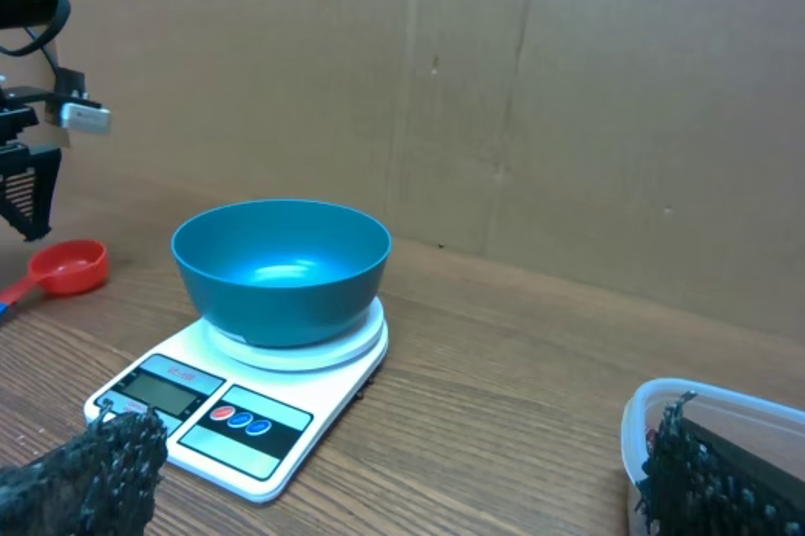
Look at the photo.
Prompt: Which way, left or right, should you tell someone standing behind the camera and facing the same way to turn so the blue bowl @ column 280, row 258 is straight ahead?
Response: left

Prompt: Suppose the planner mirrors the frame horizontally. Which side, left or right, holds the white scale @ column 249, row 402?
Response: right

